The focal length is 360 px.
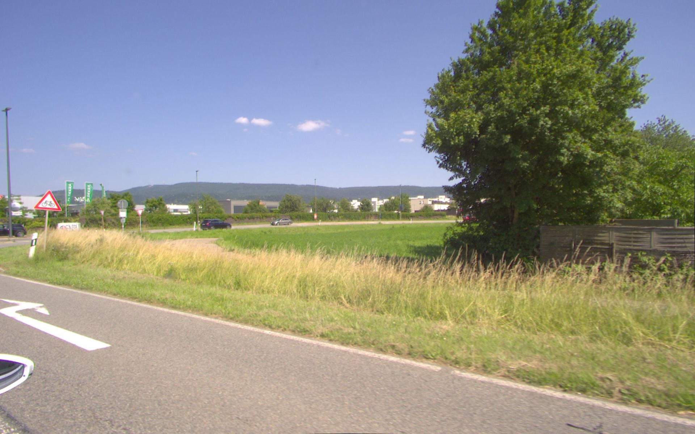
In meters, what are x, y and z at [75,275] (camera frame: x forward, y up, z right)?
(9.99, -1.39, -7.66)

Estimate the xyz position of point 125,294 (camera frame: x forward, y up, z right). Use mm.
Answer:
(7487, -1429, -4695)

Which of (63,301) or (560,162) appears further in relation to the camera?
(560,162)

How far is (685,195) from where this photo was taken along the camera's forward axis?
15.3 m

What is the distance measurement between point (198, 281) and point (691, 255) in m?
13.9

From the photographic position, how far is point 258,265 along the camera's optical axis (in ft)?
31.8

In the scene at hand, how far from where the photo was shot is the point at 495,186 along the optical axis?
1107 cm

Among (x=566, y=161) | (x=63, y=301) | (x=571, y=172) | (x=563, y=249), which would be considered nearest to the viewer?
(x=63, y=301)

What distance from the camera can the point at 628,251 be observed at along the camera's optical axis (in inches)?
431

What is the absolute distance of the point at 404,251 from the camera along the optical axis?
74.9 feet

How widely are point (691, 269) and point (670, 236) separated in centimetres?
100

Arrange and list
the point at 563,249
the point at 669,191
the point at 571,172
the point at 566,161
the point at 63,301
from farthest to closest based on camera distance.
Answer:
1. the point at 669,191
2. the point at 563,249
3. the point at 571,172
4. the point at 566,161
5. the point at 63,301

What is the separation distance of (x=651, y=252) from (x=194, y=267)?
13.7 m

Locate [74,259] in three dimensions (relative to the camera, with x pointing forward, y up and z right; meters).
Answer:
(13.34, -1.29, -10.26)

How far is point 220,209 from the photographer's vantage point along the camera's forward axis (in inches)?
2856

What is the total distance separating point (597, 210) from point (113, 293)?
45.4ft

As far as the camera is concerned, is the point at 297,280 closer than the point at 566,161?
Yes

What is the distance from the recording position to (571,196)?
10.7 metres

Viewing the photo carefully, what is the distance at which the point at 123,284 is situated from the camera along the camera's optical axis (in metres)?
8.69

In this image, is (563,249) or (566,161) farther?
(563,249)

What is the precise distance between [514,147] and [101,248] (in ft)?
49.0

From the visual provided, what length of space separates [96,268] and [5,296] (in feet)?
13.2

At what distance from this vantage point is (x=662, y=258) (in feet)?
34.5
